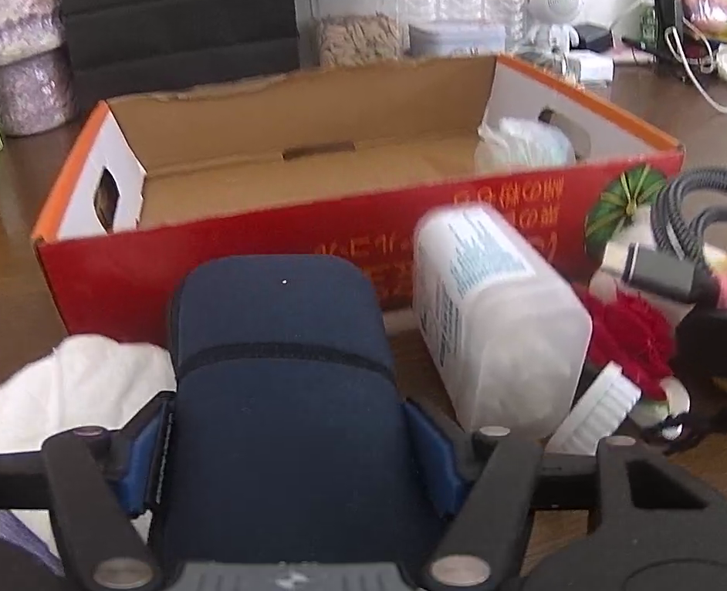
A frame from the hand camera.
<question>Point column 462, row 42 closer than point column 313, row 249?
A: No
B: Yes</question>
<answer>A: No</answer>
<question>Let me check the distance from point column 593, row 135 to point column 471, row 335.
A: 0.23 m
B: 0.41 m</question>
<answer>A: 0.23 m</answer>
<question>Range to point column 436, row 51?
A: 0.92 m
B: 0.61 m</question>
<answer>B: 0.61 m</answer>
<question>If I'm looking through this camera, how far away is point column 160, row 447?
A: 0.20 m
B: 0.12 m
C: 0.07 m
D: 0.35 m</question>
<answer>B: 0.12 m</answer>
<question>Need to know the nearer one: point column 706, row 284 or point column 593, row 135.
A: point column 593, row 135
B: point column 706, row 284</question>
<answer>B: point column 706, row 284</answer>
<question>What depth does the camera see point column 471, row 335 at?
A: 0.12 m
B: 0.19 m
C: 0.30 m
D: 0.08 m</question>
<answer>B: 0.19 m</answer>
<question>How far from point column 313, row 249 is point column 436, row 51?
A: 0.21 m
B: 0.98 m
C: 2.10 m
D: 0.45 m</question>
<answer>D: 0.45 m</answer>
